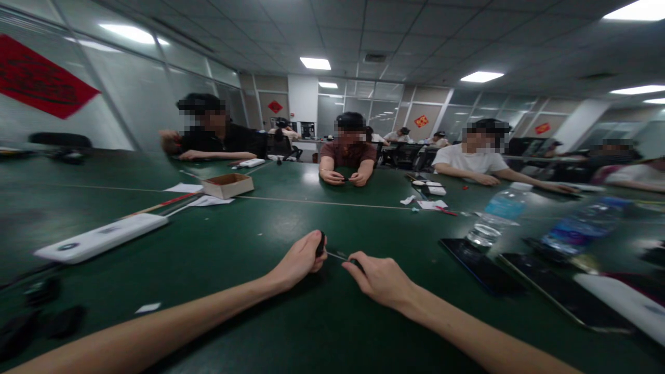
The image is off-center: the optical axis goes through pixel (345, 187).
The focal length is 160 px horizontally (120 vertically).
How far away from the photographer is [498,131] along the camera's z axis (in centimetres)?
113.5

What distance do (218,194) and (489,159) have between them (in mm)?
1712

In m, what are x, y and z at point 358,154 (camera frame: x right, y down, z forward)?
(0.091, -0.300, 1.103)

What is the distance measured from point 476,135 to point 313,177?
1.204m

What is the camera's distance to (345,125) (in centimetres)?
99.7

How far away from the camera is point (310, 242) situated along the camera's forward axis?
288 mm

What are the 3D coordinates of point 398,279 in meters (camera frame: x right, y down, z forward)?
(0.085, 0.194, 0.258)

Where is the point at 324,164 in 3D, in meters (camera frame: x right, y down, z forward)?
(-0.119, -0.183, 0.945)

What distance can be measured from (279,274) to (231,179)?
573mm

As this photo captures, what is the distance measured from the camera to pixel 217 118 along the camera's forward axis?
1138mm

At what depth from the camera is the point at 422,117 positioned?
5.276 m

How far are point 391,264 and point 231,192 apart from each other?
579 mm

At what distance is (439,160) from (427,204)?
0.843m

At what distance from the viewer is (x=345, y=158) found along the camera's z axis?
45.54 inches

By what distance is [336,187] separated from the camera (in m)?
0.748

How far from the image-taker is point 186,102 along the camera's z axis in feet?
3.584

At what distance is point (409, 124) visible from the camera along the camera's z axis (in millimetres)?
5514

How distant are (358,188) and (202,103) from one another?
1.340 meters
